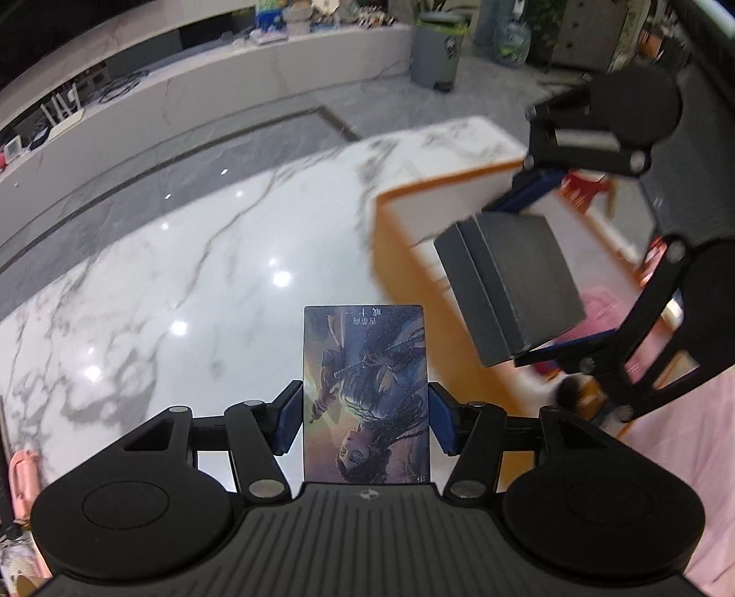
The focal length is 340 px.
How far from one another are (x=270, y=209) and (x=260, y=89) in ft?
3.989

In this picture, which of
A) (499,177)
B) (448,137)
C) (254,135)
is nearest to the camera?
(499,177)

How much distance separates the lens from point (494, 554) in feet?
0.140

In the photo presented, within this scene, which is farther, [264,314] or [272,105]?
[272,105]

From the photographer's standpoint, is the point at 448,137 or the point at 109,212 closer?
the point at 448,137

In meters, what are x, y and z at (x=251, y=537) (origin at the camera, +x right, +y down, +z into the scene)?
(-0.020, 0.039, 0.046)

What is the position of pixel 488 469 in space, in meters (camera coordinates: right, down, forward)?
(0.027, 0.036, 0.066)

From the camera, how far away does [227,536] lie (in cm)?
4.6

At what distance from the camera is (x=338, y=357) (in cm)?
13.2

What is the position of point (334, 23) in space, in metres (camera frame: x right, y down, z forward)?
(-0.158, -1.344, 1.179)

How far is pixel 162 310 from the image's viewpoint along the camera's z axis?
344mm

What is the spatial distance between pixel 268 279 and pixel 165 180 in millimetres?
1027

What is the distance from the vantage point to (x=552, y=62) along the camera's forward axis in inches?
66.28

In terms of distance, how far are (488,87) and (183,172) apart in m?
1.582

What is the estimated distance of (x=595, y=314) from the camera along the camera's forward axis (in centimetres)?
27.9

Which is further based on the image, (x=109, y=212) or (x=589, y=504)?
(x=109, y=212)

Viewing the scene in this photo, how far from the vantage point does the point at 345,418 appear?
12.3 centimetres

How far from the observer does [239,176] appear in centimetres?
103.7

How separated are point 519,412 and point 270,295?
10.71 inches

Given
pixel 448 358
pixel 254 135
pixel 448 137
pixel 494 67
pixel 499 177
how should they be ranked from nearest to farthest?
pixel 448 358 < pixel 499 177 < pixel 448 137 < pixel 254 135 < pixel 494 67

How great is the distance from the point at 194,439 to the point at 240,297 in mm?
295

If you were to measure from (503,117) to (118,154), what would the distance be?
5.748ft

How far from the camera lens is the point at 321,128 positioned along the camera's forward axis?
1.186 meters
